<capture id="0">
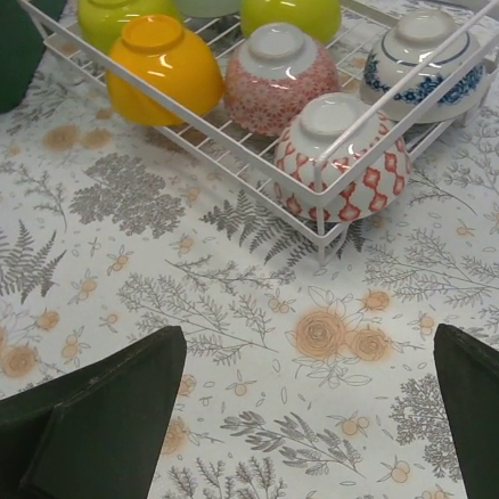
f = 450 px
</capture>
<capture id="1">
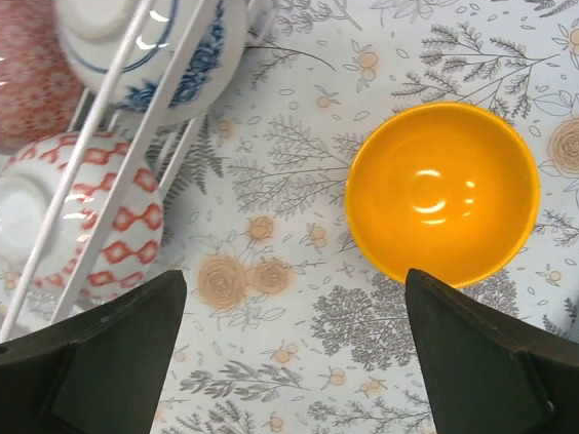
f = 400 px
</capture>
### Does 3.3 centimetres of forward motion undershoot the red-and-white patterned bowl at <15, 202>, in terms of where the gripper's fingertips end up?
Yes

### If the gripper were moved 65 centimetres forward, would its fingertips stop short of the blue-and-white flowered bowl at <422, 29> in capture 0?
No

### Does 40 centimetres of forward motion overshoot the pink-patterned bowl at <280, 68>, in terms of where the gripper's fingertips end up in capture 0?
Yes

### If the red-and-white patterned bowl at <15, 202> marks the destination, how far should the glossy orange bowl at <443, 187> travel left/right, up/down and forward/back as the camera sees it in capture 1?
Left 25.7 centimetres, down 1.3 centimetres and back 4.5 centimetres

